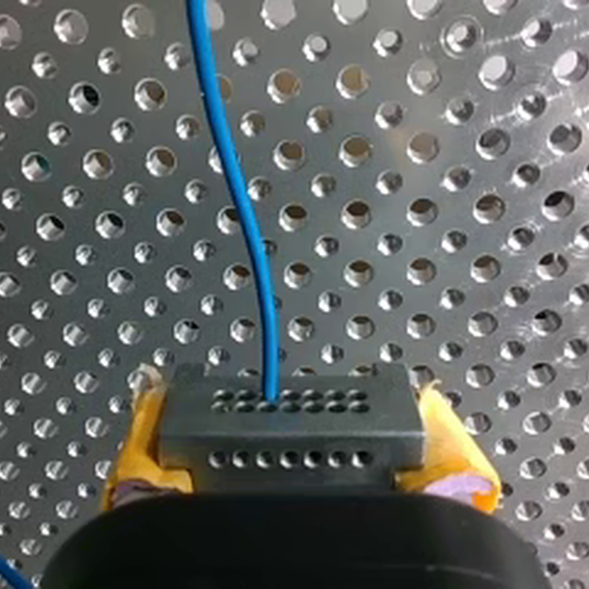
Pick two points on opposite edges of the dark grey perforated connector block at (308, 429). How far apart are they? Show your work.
Actual size: about 3.9 cm
Edges: (160, 429), (420, 429)
Apparent size = 420 - 160 = 260 px
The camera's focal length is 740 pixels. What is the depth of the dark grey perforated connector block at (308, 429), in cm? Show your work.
Distance = focal length * actual size / apparent size = 740 * 3.9 / 260 = 11.1 cm
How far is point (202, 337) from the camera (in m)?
0.258
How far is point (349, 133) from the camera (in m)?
0.221
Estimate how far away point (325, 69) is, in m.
0.213
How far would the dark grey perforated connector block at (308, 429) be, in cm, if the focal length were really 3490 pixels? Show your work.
Distance = focal length * actual size / apparent size = 3490 * 3.9 / 260 = 52.4 cm
